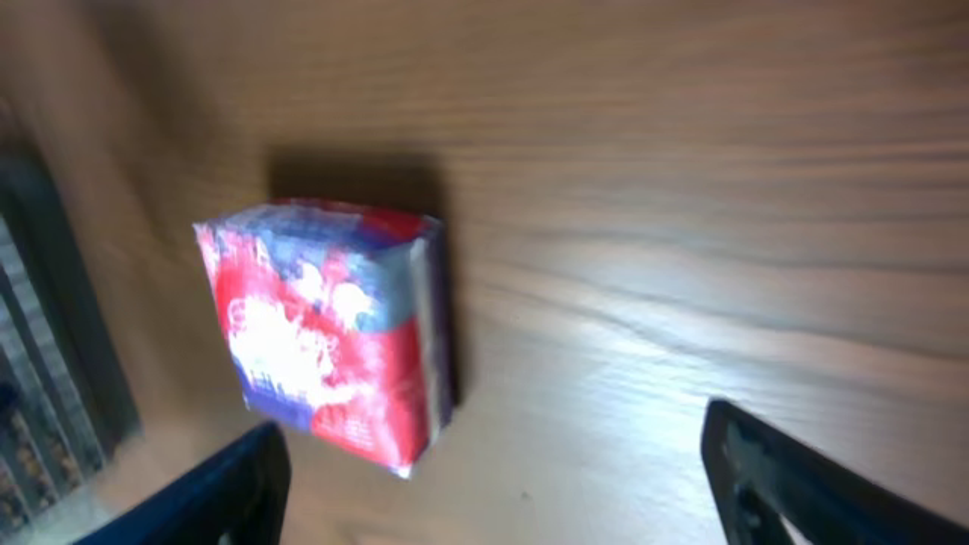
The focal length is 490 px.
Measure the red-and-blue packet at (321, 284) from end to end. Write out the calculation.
Physical size ≈ 12.5 cm
Edge pixels: (317, 200), (330, 440)
Size in the image = √((330 − 317)² + (440 − 200)²) = 240 px
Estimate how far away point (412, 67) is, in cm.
21.8
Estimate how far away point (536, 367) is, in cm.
24.3
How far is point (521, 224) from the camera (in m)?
0.219
